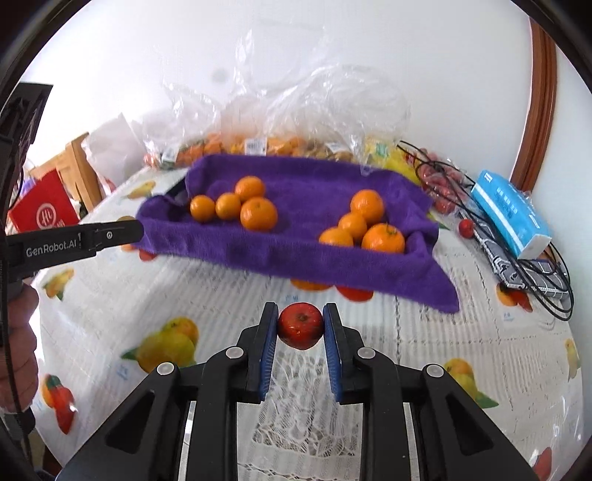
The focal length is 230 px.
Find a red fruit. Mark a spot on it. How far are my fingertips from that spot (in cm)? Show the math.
Where the fingertips would meet: at (302, 314), depth ~ 12.9 cm
Red fruit: at (300, 326), depth ~ 10.5 cm
Ahead = object depth - fingertip depth = 10.5 - 12.9 = -2.4 cm
Right of the fingertips ~ -0.1 cm
Down from the fingertips ~ -0.1 cm
Distance = sqrt(ahead**2 + right**2 + down**2) = sqrt((-2.4)**2 + (-0.1)**2 + (-0.1)**2) = 2.4 cm
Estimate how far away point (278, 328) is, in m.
0.109
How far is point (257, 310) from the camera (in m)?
0.191
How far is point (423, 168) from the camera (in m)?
0.347
